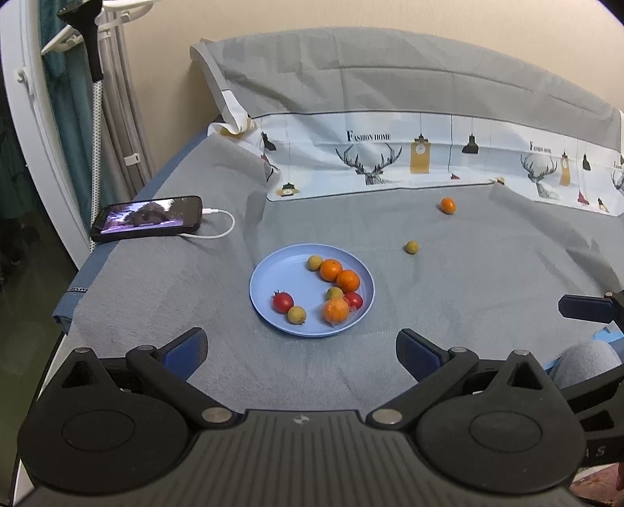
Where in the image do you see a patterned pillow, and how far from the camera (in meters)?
(390, 155), 0.751 meters

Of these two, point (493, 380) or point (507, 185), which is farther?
point (507, 185)

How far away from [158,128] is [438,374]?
114.0 centimetres

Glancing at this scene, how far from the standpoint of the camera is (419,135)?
28.05 inches

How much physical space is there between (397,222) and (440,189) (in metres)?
0.204

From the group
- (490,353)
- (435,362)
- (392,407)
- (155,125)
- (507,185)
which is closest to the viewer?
(392,407)

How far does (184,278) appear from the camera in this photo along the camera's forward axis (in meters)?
0.321

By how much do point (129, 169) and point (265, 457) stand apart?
3.030ft

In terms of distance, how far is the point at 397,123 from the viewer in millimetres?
698

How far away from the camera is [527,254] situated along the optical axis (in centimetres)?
51.6

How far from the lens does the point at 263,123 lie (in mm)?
684

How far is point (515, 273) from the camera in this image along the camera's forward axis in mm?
479

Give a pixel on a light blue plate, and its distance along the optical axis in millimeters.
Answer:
[272,273], 488 millimeters

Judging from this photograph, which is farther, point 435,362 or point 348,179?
point 348,179

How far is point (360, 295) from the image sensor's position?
45.3 cm

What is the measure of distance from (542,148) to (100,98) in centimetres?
130.9

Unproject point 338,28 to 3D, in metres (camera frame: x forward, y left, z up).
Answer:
(0.582, -0.089, 0.617)

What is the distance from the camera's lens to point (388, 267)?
0.517 meters

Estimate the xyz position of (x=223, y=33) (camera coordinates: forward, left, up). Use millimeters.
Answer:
(683, 258, 724)

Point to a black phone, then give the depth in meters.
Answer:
(149, 218), 0.344 meters
